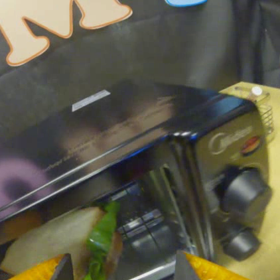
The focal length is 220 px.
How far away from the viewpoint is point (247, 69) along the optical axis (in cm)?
69.4

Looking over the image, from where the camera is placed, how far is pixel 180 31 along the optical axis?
0.56 metres

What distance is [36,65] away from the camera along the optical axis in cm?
48.3

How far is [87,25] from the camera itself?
0.48 meters

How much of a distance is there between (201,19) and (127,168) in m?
0.69

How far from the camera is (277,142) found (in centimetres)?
35.3

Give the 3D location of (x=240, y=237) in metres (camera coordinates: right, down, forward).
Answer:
(0.084, 0.087, 0.147)

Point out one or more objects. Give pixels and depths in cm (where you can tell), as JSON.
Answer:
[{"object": "glossy black toaster oven", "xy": [95, 150], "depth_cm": 11.6}, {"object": "bread-and-lettuce sandwich", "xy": [68, 240]}]

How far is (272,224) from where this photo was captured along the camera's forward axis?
0.21m

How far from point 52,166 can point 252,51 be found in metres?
0.84

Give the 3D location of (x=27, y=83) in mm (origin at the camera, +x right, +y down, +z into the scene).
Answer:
(-284, -178, 495)

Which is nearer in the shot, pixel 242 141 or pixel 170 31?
pixel 242 141

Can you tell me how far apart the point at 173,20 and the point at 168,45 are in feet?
0.32

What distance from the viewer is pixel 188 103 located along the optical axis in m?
0.13

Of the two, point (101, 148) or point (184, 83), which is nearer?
point (101, 148)

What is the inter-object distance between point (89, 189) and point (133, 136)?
39 mm

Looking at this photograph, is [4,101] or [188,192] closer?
[188,192]

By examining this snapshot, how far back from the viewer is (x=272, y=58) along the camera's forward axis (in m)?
0.73
